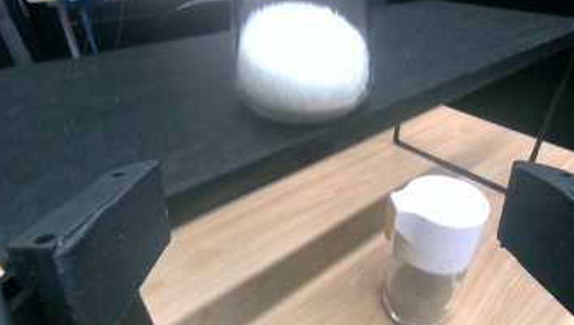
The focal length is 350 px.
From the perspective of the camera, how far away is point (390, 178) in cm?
42.4

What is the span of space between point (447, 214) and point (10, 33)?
2.181m

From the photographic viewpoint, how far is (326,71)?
138 mm

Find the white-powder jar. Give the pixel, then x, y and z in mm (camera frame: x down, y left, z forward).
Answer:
(302, 53), at (-41, -6, 135)

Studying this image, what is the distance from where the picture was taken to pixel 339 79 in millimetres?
141

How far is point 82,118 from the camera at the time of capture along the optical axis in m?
0.166

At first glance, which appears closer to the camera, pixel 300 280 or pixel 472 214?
pixel 472 214

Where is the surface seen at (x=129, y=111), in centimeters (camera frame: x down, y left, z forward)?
(-2.4, 7.4, 17.0)

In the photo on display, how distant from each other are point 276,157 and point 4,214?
0.281 ft

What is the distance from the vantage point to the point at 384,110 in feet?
0.553

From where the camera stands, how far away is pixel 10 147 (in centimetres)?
14.6

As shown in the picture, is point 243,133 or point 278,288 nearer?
point 243,133

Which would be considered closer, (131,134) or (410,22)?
(131,134)

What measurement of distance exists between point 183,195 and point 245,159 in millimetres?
30

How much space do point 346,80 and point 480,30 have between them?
0.761 feet

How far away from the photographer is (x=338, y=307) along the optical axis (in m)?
0.274

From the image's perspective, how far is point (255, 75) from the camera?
0.472ft

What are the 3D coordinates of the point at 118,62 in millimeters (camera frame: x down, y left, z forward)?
(-64, 108, 233)
